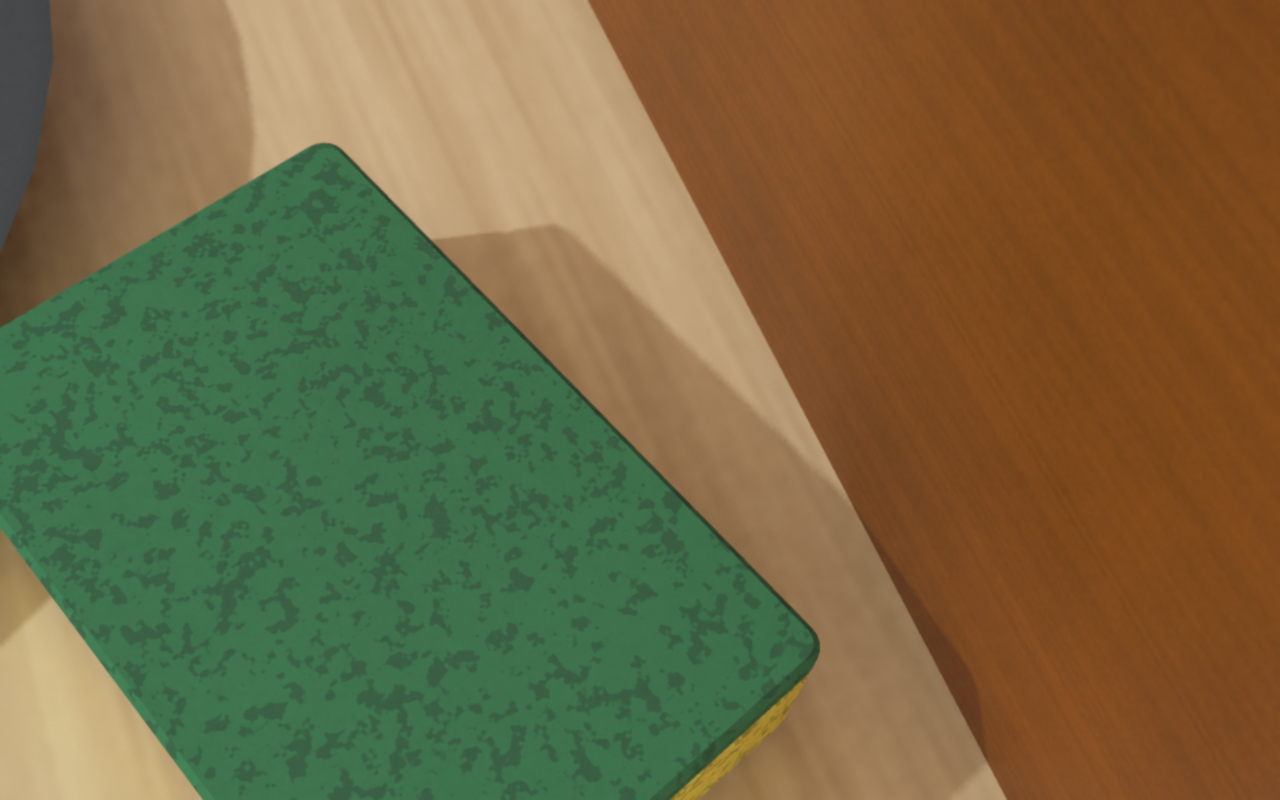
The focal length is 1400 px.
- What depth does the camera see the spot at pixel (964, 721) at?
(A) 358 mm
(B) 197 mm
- (B) 197 mm
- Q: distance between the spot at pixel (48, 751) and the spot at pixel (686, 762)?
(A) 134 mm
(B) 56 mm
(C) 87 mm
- (C) 87 mm
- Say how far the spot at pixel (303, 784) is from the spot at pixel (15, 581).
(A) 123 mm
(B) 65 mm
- (B) 65 mm
